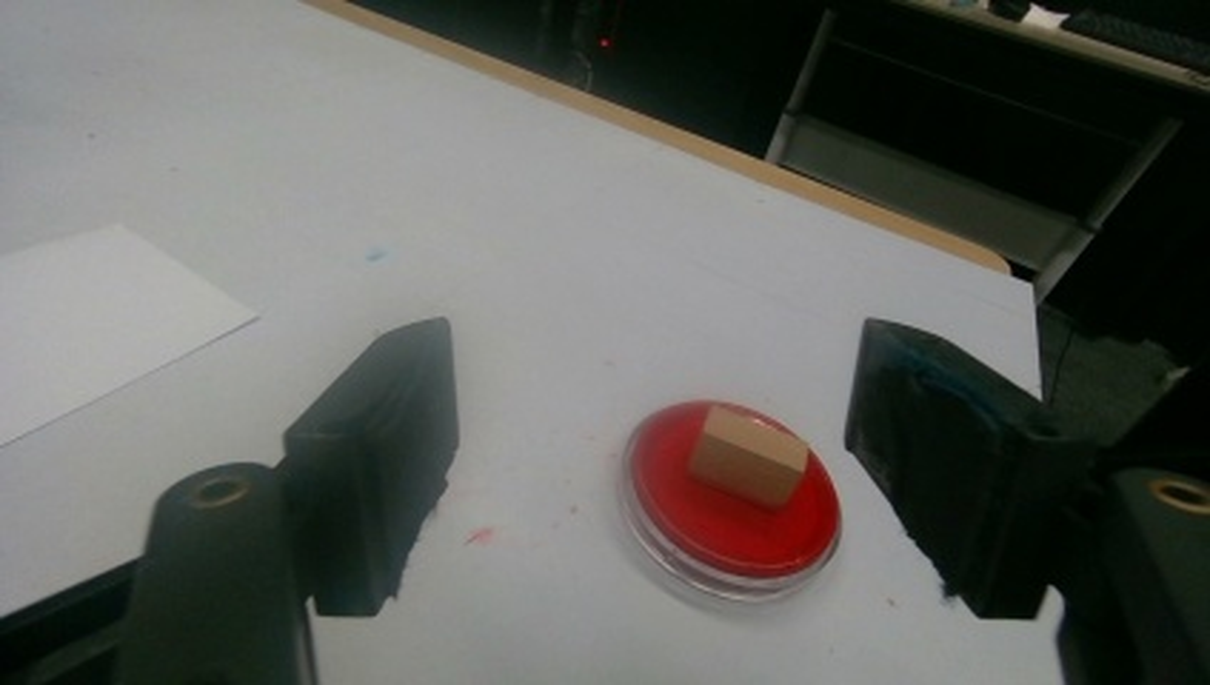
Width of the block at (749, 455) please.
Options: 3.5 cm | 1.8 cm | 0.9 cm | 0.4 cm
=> 3.5 cm
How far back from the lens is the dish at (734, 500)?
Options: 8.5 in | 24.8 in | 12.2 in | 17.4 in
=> 8.5 in
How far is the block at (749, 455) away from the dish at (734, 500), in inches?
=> 0.8 in
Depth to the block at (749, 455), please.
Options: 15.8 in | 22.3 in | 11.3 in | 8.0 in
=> 8.0 in
